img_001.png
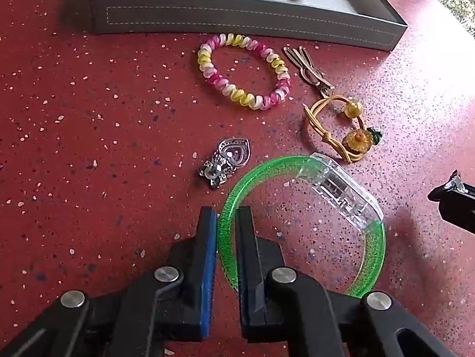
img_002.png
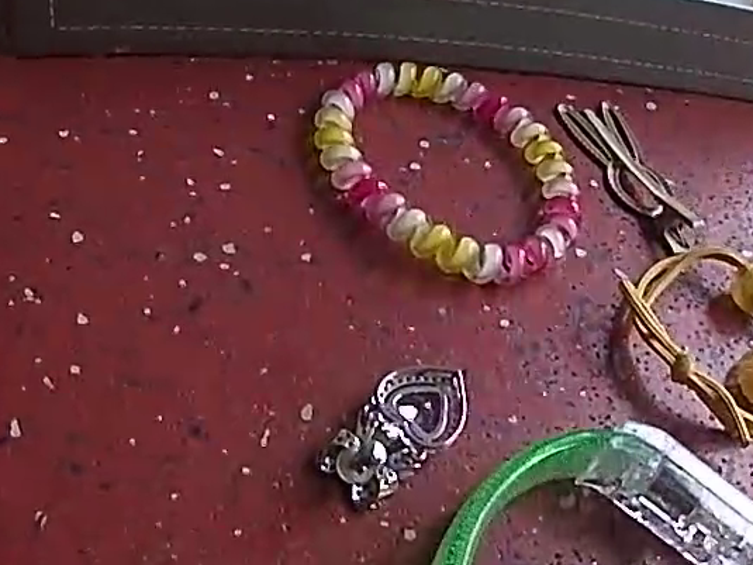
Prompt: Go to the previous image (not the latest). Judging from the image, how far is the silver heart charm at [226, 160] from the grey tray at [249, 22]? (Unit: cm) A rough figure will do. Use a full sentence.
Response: The estimated distance from the grey tray at [249, 22] to the silver heart charm at [226, 160] is 12 cm.

